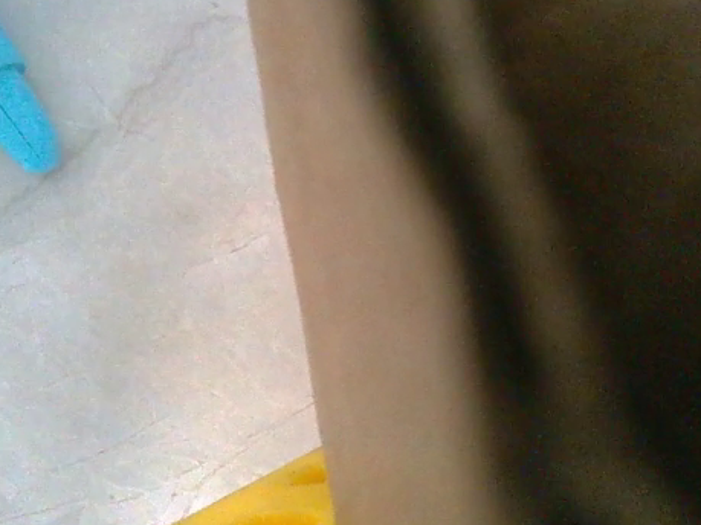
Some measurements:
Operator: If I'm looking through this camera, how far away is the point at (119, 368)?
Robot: about 25.4 centimetres
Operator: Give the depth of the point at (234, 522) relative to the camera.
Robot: about 7.0 centimetres
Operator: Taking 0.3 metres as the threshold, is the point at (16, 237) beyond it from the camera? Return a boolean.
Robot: false
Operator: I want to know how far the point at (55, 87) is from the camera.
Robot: about 24.7 centimetres
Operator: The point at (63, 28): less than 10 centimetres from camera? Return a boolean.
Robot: false
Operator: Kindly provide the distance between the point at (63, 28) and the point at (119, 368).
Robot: about 14.3 centimetres
